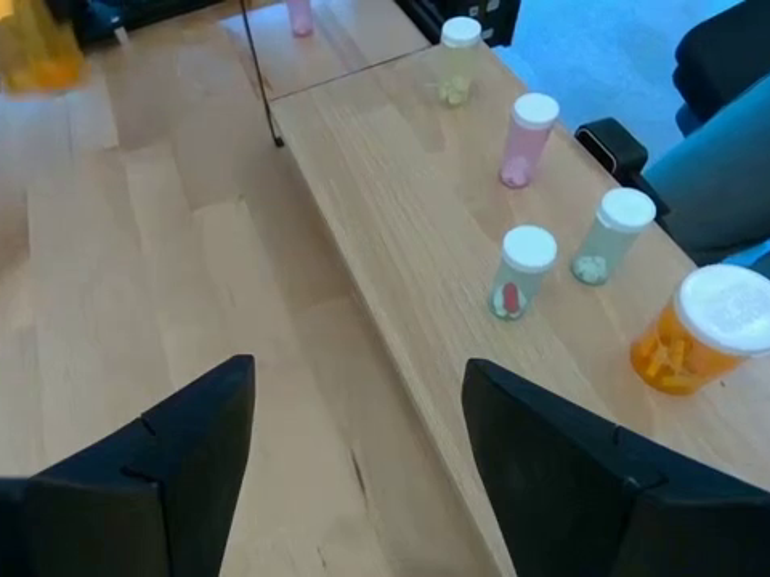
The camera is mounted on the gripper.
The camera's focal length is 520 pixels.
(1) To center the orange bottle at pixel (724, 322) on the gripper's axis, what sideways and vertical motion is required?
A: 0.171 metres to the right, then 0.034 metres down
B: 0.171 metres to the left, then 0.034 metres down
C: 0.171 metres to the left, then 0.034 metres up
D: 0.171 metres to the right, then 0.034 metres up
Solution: A: 0.171 metres to the right, then 0.034 metres down
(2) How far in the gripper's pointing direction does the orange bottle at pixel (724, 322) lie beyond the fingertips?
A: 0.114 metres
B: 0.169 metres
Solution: A: 0.114 metres
